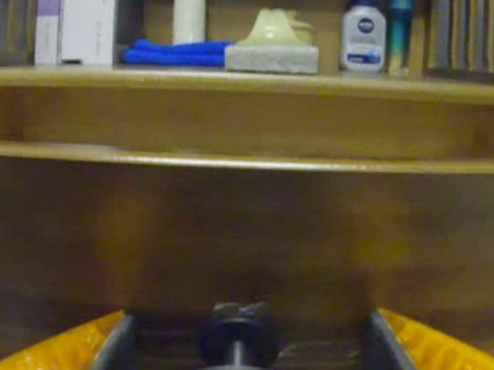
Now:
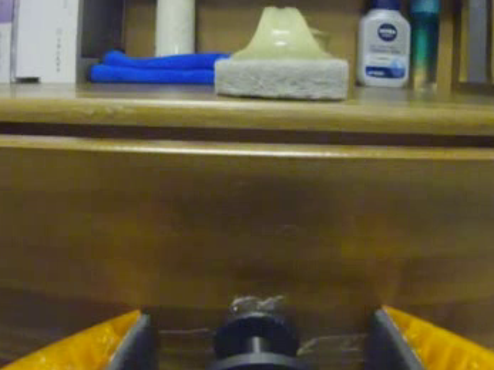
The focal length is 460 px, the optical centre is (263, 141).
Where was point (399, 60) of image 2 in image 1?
[375, 49]
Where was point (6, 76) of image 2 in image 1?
[53, 58]
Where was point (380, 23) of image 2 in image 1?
[360, 18]
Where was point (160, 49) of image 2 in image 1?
[177, 38]
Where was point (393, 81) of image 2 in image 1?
[370, 66]
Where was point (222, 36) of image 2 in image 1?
[228, 28]
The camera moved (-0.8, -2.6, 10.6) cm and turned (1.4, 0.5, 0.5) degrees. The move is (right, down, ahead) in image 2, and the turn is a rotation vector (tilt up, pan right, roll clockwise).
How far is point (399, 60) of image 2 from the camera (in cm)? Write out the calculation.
Match in image 1: (375, 49)
Lens distortion: too large to triangulate
Estimated depth ≈ 49.9 cm
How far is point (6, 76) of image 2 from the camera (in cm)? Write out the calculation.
Match in image 1: (53, 58)
Lens distortion: too large to triangulate
Estimated depth ≈ 36.8 cm
